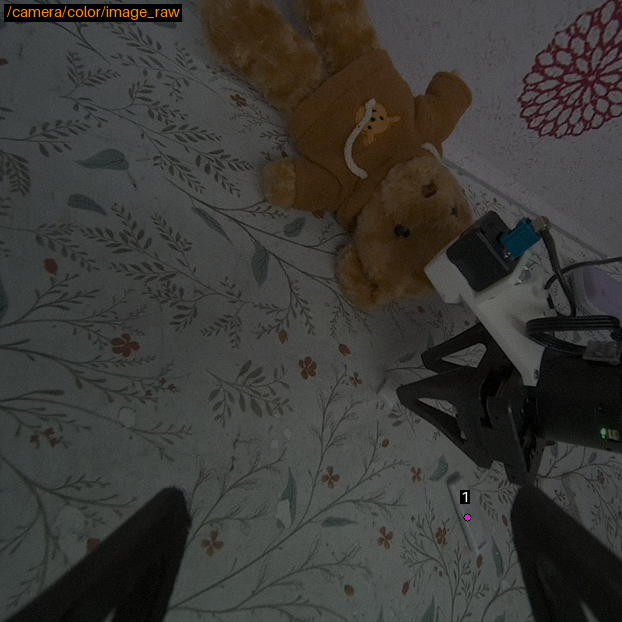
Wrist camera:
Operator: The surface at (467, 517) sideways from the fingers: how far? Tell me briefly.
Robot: Estimate: 95 millimetres to the right.
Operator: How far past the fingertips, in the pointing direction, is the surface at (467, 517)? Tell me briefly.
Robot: 131 millimetres forward.
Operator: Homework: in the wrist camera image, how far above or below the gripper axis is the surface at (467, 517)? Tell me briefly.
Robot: 201 millimetres down in the tool frame.
